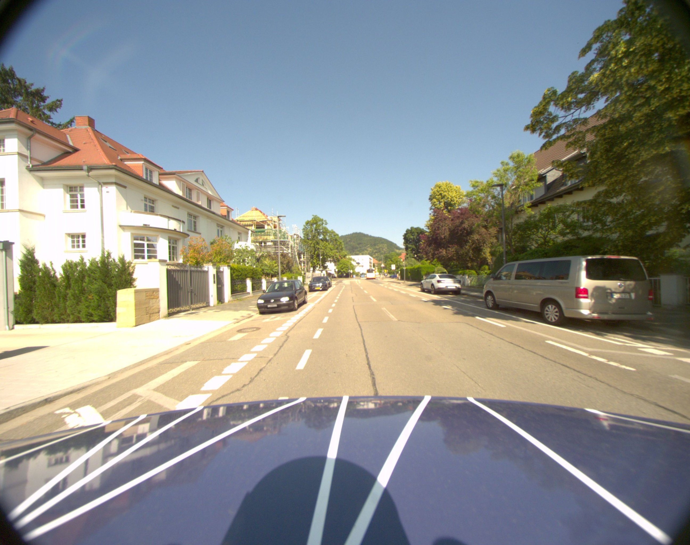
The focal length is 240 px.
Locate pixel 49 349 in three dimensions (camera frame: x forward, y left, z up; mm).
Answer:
(6381, 7814, -1938)

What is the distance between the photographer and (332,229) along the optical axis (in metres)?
66.4

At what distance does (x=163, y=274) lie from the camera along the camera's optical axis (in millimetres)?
9503

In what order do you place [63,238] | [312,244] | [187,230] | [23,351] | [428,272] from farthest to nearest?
[312,244], [428,272], [187,230], [63,238], [23,351]

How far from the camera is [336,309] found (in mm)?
11625

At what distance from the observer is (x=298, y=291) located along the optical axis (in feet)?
38.9

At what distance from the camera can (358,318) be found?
9.33 metres

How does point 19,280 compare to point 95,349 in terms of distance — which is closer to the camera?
point 95,349

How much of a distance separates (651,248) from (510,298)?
5.55 m

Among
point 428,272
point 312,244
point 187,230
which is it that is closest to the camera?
point 187,230

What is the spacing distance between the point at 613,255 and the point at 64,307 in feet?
63.1

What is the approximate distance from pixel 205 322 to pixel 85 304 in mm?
3892

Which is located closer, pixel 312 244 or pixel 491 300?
pixel 491 300

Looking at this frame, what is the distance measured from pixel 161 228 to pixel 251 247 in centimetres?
1483

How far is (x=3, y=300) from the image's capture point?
827cm

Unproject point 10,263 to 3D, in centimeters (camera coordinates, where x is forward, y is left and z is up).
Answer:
(852, 1180, 43)

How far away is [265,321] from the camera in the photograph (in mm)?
9813

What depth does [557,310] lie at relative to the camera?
21.7ft

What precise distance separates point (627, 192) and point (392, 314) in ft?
28.0

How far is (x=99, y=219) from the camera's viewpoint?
14852mm

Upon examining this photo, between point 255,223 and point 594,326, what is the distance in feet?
148

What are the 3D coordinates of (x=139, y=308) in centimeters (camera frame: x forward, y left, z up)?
(839, 714, -116)

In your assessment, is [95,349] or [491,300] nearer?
[95,349]
